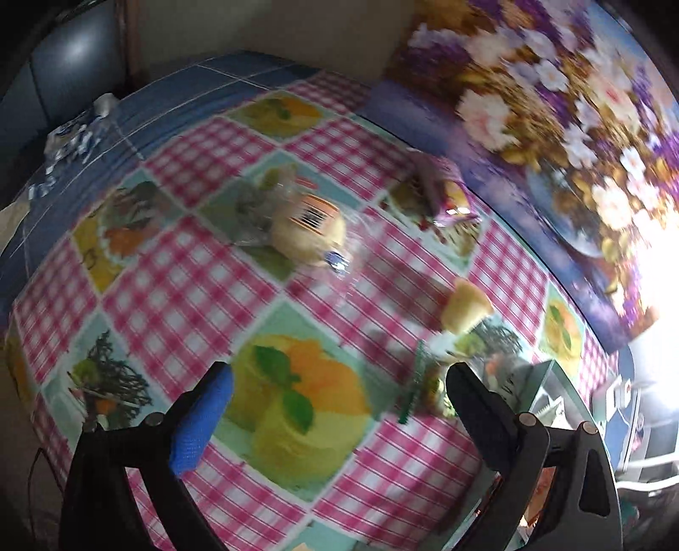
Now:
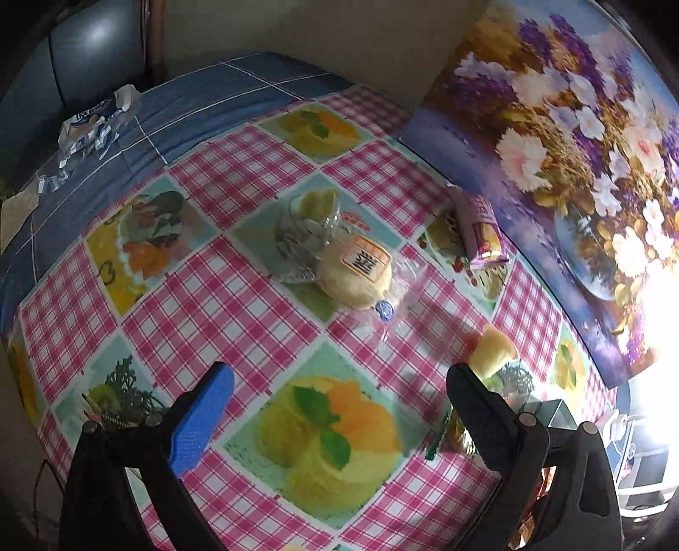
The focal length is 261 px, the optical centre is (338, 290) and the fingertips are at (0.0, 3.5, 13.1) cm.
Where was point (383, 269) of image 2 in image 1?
[331, 222]
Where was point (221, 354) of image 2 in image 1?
[186, 319]
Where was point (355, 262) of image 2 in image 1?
[303, 218]
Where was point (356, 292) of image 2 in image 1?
[306, 246]
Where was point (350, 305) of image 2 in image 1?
[303, 261]
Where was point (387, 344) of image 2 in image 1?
[347, 301]
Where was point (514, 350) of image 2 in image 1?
[491, 306]
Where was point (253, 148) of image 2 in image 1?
[220, 136]
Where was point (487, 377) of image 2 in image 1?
[463, 334]
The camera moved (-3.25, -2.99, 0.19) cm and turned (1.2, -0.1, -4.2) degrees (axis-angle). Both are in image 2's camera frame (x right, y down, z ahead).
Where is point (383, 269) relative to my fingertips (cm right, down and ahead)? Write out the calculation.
In image 1: (331, 222)
Lens distortion: small
With the camera's turn undone = (331, 222) rotated by (-1.2, 0.1, 4.2) degrees = (336, 227)
Parallax in x = 336 - 383 = -47 px
Pixels from centre = 336 - 338 = -2 px
Depth = (focal length · move right - pixels from centre · move ahead) / parallax = (261 · (-3.25) - (-2) · 0.19) / (-47) = (-848.25 - (-0.38)) / (-47) = -847.87 / (-47) = 18.0 cm
Right of the camera = (x - centre x) · depth / focal length = (383 - 338) · 18.0 / 261 = 3.1 cm
Down from the camera = (y - centre y) · depth / focal length = (269 - 290) · 18.0 / 261 = -1.4 cm
From the fingertips = (right, down, depth) - fingertips = (3.1, -1.4, 18.0) - (0.0, 3.5, 13.1) = (3.1, -4.9, 4.9) cm
Between the fingers? no
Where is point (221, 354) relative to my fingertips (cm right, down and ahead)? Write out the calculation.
In image 1: (186, 319)
Lens distortion: too large to triangulate
Depth ≈ 17.5 cm
Right of the camera ≈ -8.6 cm
Down from the camera ≈ 4.7 cm
From the fingertips = (right, down, depth) - fingertips = (-8.6, 4.7, 17.5) - (0.0, 3.5, 13.1) = (-8.6, 1.2, 4.4) cm
Between the fingers? no
